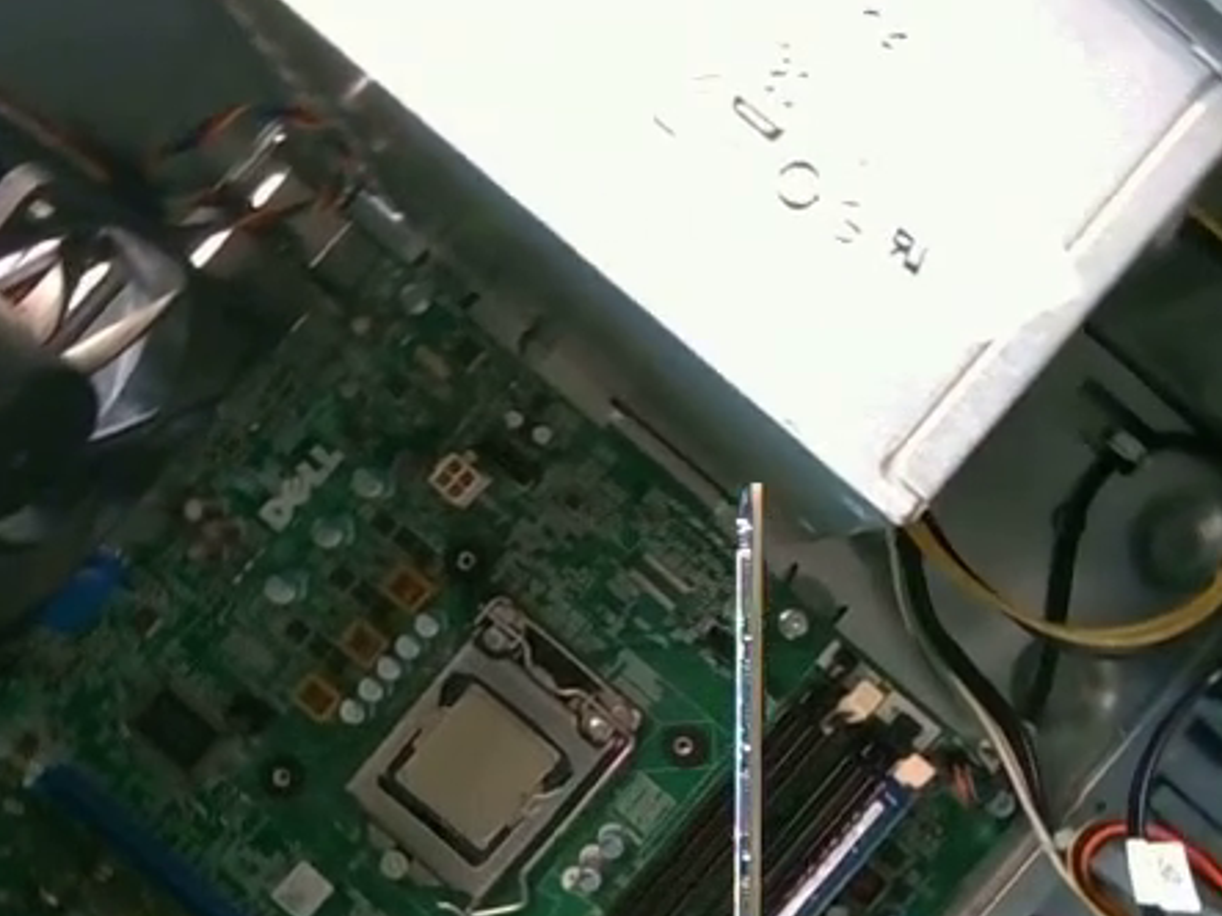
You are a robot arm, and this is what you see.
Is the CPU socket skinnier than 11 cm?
yep
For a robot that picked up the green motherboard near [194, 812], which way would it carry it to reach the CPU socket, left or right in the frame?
right
